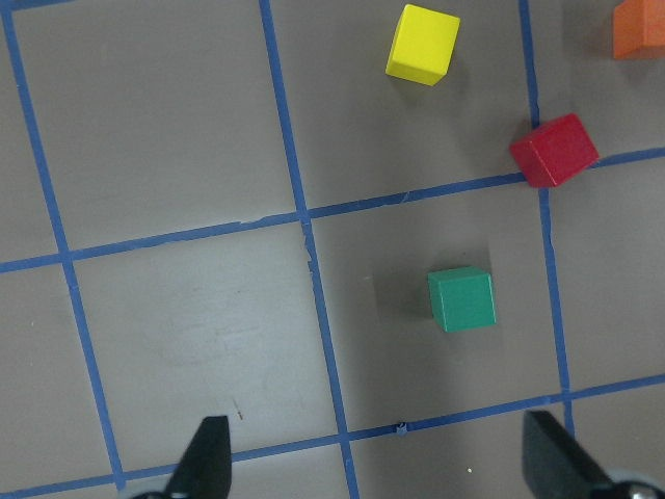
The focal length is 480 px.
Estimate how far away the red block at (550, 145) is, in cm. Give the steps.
Physical size ≈ 5.3 cm
Opposite edges: (540, 127), (569, 177)
Size in the image = √((569 - 540)² + (177 - 127)²) = 58 px
Depth = focal length × physical size / size in the image = 480 × 5.3 / 58 = 43.9 cm
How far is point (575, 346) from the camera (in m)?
0.505
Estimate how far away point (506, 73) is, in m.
0.468
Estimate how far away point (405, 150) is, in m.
0.474
